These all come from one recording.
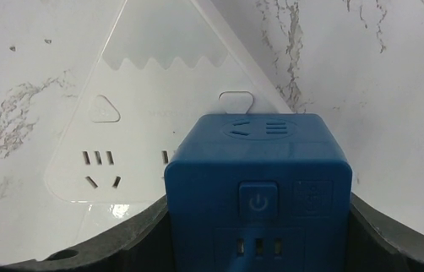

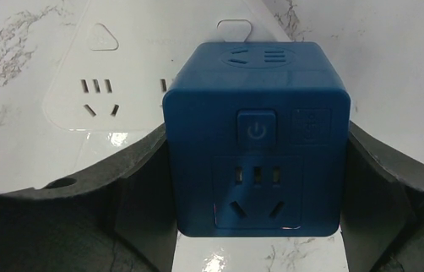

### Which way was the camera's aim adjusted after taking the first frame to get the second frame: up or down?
down

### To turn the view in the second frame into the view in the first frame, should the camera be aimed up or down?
up

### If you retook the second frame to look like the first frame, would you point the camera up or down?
up

